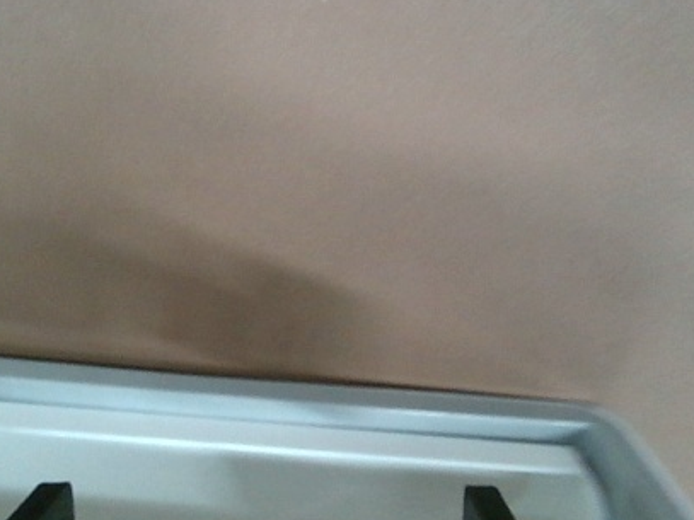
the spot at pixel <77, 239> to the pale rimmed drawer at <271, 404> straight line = 0.08 m.
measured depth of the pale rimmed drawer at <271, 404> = 0.20 m.
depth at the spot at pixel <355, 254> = 0.20 m.
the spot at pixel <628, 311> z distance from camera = 0.21 m.
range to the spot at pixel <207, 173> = 0.18 m.
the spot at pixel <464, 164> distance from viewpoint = 0.19 m.
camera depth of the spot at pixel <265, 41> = 0.17 m.
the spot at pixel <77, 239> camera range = 0.19 m.
